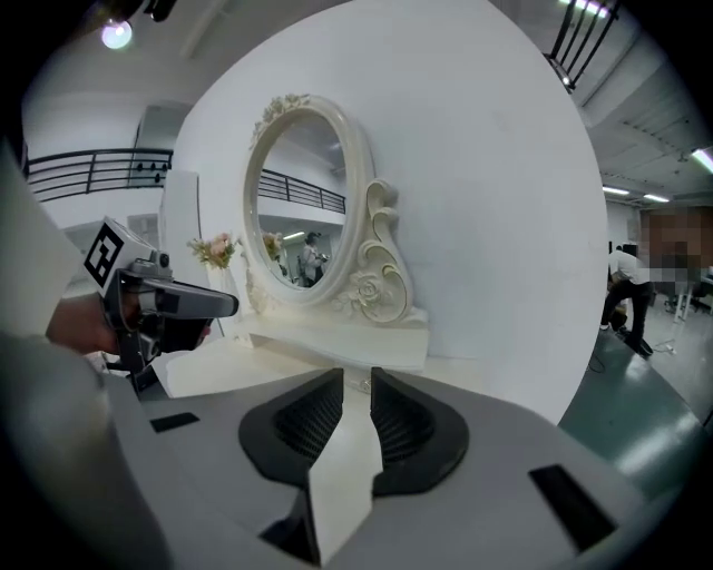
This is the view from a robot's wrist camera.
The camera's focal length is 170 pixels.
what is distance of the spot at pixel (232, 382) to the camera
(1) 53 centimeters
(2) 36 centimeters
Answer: 2
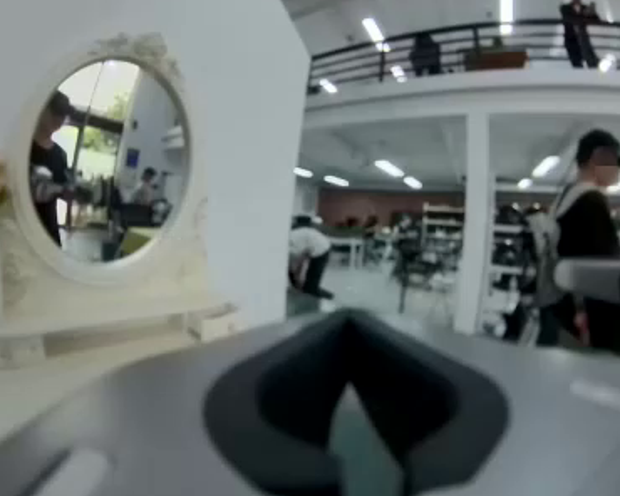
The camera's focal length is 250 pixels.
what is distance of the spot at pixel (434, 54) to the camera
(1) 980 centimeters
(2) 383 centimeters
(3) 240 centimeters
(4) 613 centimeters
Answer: 3
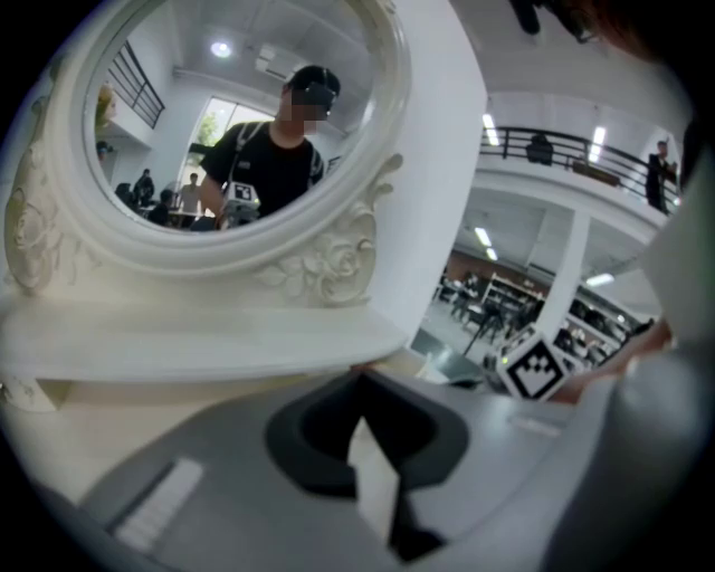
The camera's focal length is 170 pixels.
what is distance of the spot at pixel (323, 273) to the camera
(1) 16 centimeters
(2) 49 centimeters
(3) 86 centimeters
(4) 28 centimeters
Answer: 4
